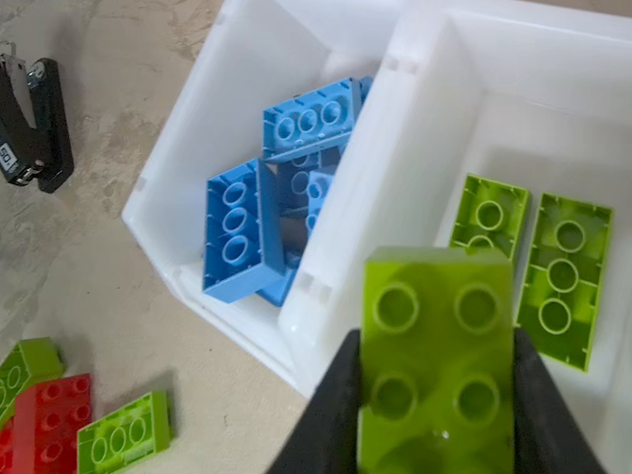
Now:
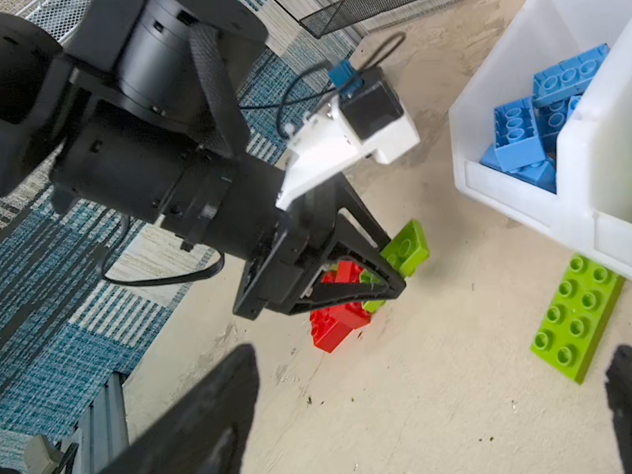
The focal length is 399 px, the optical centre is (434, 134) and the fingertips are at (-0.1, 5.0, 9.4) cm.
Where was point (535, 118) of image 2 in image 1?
[265, 198]
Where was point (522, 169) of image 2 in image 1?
[254, 292]
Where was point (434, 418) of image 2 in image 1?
out of view
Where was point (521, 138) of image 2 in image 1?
[242, 263]
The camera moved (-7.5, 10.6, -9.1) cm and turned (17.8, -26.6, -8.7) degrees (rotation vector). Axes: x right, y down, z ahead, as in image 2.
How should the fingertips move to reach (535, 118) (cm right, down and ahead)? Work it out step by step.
Match in image 1: (265, 198)
Lens distortion: small
With the camera's turn undone = (265, 198) rotated by (-17.8, 26.6, 8.7) degrees = (437, 312)
Disparity in y = 312 - 118 = 194 px
Pixels from centre = 312 - 134 = 178 px
Depth = (focal length * move down - pixels from centre * move ahead) / disparity = (399 * 10.6 - 178 * (-9.1)) / 194 = (4229.4 - (-1619.8)) / 194 = 5849.2 / 194 = 30.2 cm
Right of the camera = (x - centre x) * depth / focal length = (535 - 434) * 30.2 / 399 = 7.6 cm
Down from the camera = (y - centre y) * depth / focal length = (118 - 134) * 30.2 / 399 = -1.2 cm
Offset = (right, down, depth) - fingertips = (7.6, -1.2, 30.2) - (-0.1, 5.0, 9.4) = (7.7, -6.2, 20.8) cm
If I closed now, would that point be between the fingertips? no
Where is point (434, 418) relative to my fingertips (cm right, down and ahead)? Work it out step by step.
Match in image 1: out of view, so can't triangulate
Estimated depth ~ 26.3 cm
Right of the camera ~ 0.0 cm
Down from the camera ~ 17.5 cm
Offset = (right, down, depth) - fingertips = (0.0, 17.5, 26.3) - (-0.1, 5.0, 9.4) = (0.1, 12.5, 16.9) cm
If I closed now, would that point be between the fingertips? no
